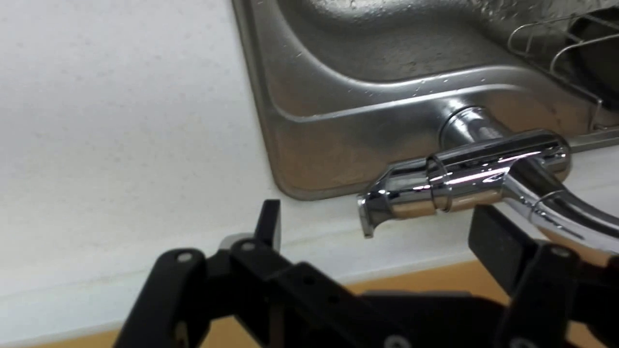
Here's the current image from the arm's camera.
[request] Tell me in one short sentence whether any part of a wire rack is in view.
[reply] Yes, part of a wire rack is visible at the upper right.
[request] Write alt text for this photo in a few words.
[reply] Chrome tap beside a metal sink
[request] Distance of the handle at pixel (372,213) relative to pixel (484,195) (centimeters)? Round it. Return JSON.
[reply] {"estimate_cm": 9}
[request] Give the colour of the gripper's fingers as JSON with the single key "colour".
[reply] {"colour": "black"}
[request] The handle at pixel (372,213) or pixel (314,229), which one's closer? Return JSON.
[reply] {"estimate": "handle at pixel (372,213)"}
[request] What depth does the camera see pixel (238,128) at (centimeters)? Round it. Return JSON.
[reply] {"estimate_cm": 29}
